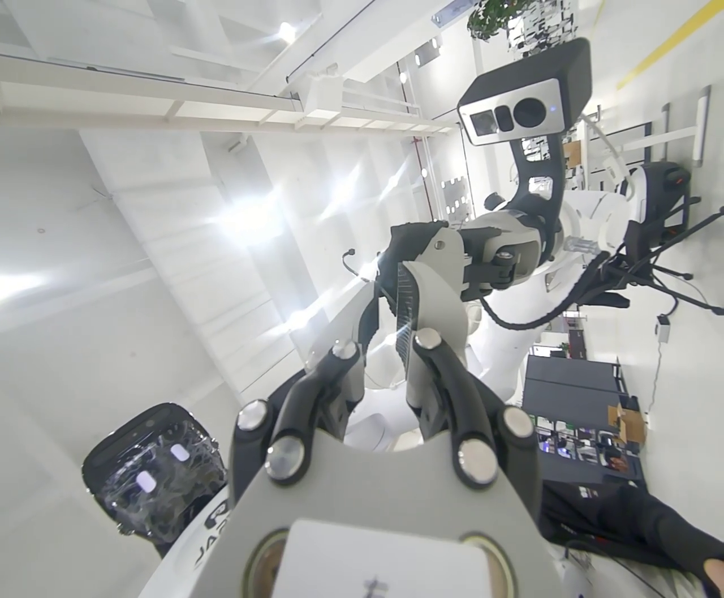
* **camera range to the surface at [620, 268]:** 1.91 m.
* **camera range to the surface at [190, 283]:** 3.65 m.
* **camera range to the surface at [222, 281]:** 3.89 m.
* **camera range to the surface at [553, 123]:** 0.14 m.
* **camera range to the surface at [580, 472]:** 3.89 m.
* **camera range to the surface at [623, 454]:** 3.75 m.
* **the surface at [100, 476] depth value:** 0.41 m.
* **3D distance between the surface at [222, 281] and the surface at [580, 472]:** 6.27 m.
